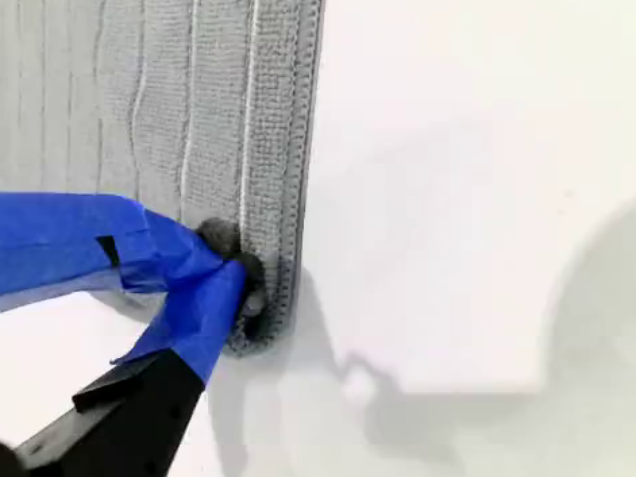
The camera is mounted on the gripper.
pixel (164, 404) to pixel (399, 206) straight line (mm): 52
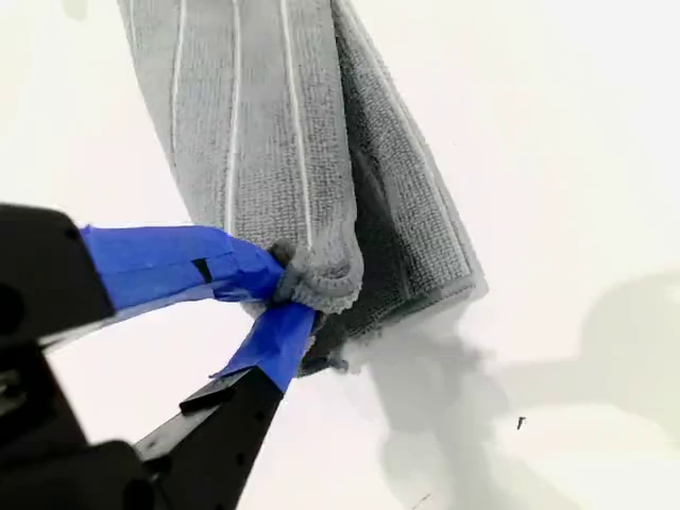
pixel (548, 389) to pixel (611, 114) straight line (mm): 99
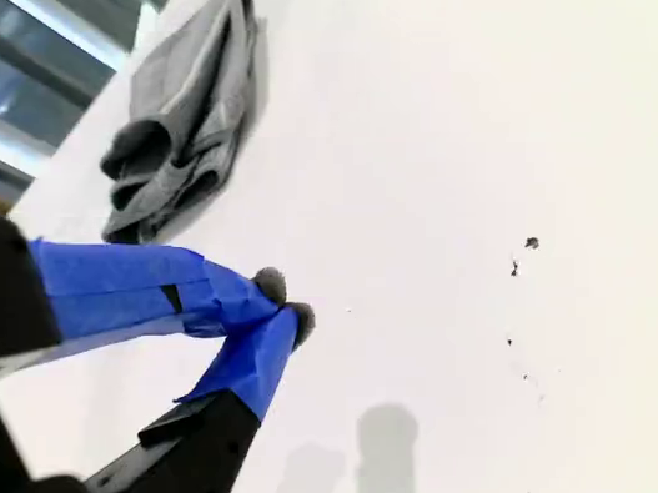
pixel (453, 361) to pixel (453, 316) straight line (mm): 15
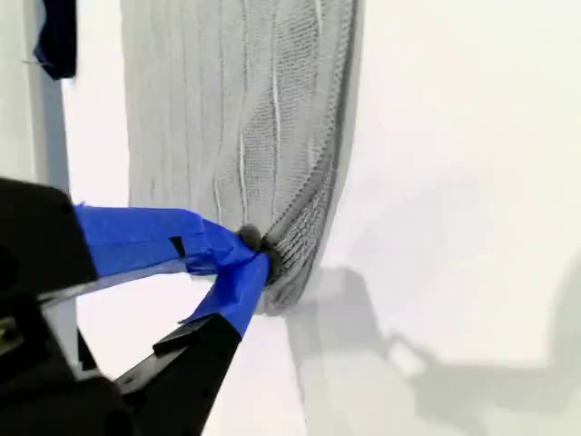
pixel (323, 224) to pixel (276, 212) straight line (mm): 22
